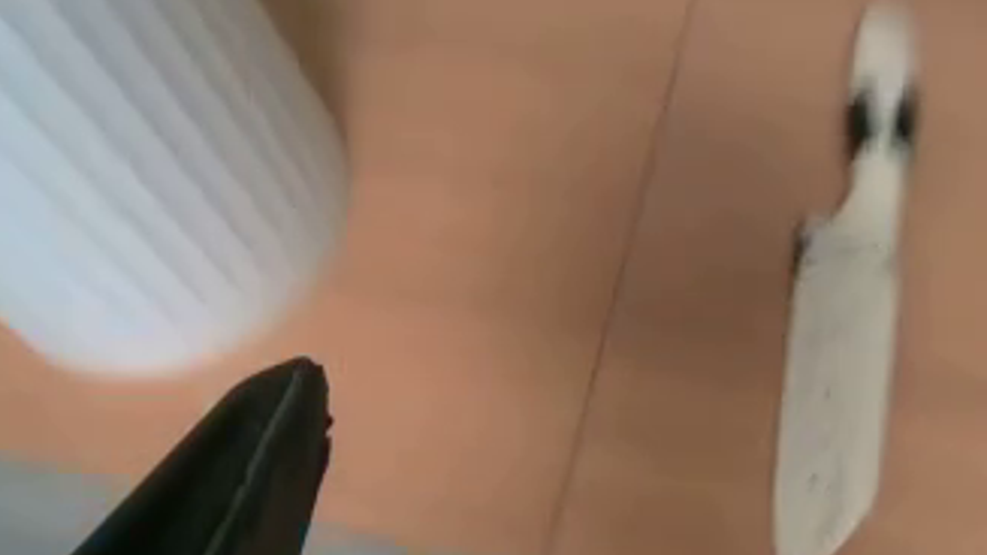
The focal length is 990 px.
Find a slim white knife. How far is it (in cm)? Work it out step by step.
Position in the image: (840, 339)
Opposite edges: (796, 289), (898, 299)
Span in pixels = √((898 − 796)² + (299 − 289)²) = 102 px
Actual span ≈ 4.3 cm
Depth = focal length × actual span ÷ span in pixels = 990 × 4.3 ÷ 102 = 41.7 cm
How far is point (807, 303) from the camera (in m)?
0.425
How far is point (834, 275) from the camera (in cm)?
42.7
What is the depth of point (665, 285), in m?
0.444
